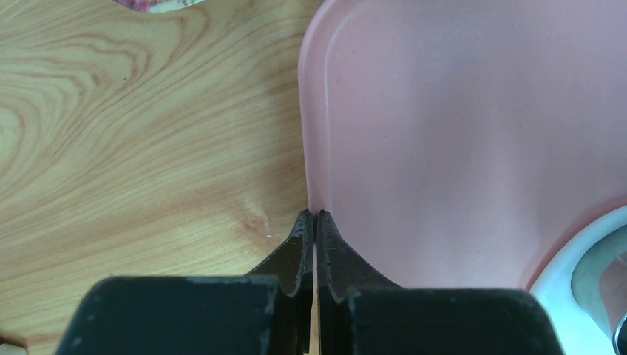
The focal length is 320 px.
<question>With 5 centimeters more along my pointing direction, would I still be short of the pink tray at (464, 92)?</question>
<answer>No</answer>
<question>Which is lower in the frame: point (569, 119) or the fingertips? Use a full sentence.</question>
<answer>The fingertips are lower in the frame.</answer>
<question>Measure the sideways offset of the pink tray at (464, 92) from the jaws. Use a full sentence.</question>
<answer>Measured sideways from the fingers, the position of the pink tray at (464, 92) is 6.0 centimeters right.</answer>
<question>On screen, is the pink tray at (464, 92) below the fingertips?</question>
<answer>No.</answer>
